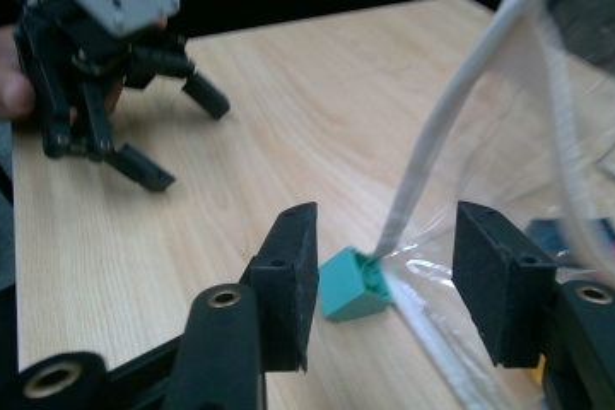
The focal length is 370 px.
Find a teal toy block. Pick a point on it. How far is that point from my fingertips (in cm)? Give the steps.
Where the fingertips would meet: at (385, 226), depth ~ 11.2 cm
Teal toy block: at (356, 296), depth ~ 20.2 cm
Forward = object depth - fingertip depth = 20.2 - 11.2 = 9.0 cm
Right of the fingertips ~ -0.9 cm
Down from the fingertips ~ 4.3 cm
Total distance = sqrt(forward**2 + right**2 + down**2) = sqrt(9.0**2 + (-0.9)**2 + 4.3**2) = 10.0 cm
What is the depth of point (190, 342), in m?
0.06
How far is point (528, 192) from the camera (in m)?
0.30
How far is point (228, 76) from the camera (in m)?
0.39
